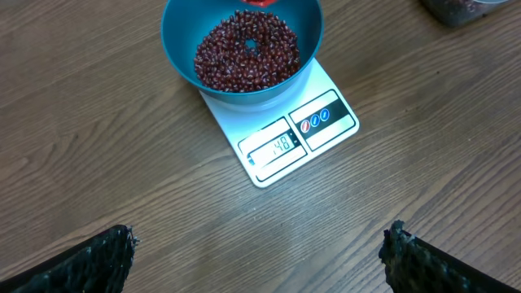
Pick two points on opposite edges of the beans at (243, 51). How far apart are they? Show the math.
True size ≈ 12.8 cm
Edge pixels: (194, 59), (297, 43)
Apparent size = √((297 - 194)² + (59 - 43)²) = 104 px
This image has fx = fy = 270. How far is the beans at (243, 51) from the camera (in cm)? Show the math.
Distance from the camera = focal length · true size / apparent size = 270 · 12.8 / 104 = 33.2 cm
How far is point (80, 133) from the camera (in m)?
0.353
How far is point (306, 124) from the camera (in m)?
0.327
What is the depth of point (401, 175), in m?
0.326
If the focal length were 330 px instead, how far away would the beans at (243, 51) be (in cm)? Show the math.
Distance from the camera = focal length · true size / apparent size = 330 · 12.8 / 104 = 40.6 cm
